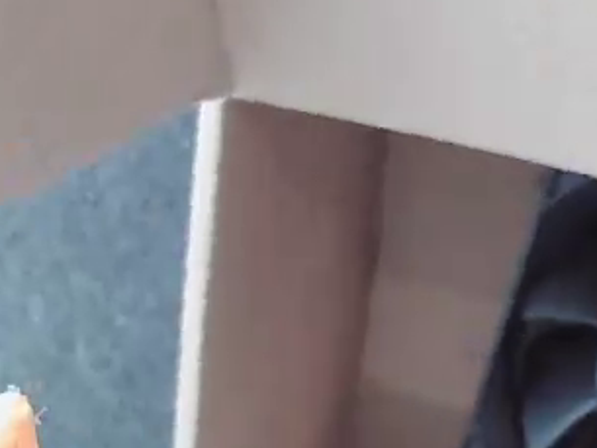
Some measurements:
1. Where in the image do you see an open box, and how far from the camera (in meters)?
column 276, row 335, 0.252 meters
2. I want to know how far the spot at column 419, row 180 is from the camera.
Roughly 0.288 meters from the viewpoint.
